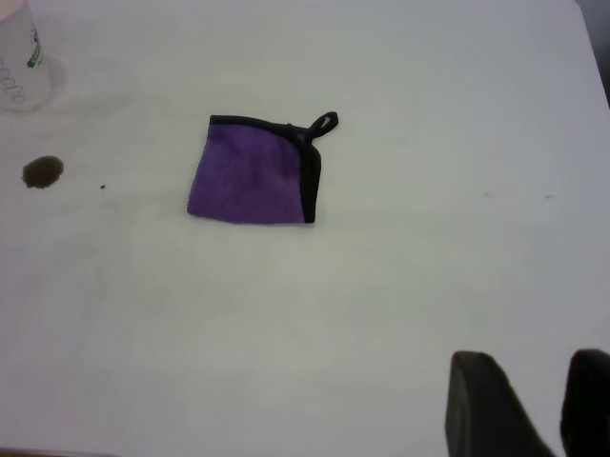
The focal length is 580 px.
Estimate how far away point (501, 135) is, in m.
0.596
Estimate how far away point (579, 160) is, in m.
0.581
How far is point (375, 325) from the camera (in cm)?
48.8
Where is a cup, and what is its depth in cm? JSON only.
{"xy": [24, 71], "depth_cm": 57.1}
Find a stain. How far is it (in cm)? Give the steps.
Location: (45, 170)
Endpoints: (24, 181), (62, 162)
Span in the image = √((62 - 24)² + (181 - 162)²) = 42 px
Real span ≈ 3.9 cm
Distance = focal length · real span / span in the image = 580 · 3.9 / 42 = 53.9 cm
